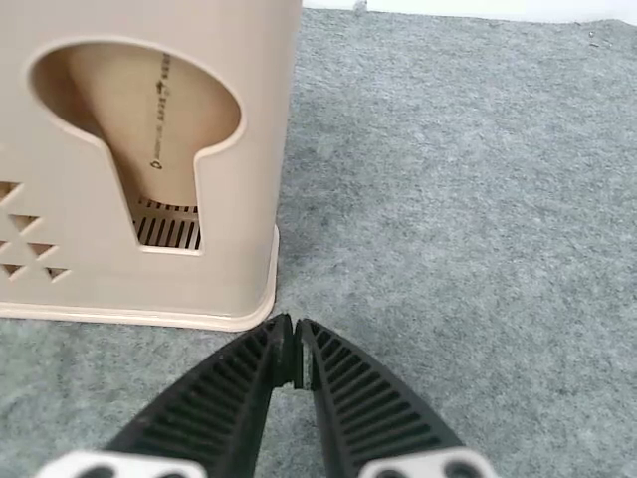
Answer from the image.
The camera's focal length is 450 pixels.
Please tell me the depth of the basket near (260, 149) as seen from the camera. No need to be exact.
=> around 0.12m
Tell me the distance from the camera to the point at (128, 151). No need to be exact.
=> around 0.12m
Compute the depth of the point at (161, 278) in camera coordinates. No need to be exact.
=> around 0.16m
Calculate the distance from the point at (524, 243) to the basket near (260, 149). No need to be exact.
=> around 0.16m
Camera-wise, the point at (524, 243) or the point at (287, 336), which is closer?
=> the point at (287, 336)
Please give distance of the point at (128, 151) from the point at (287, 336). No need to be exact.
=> around 0.07m
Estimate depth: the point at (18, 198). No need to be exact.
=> around 0.13m
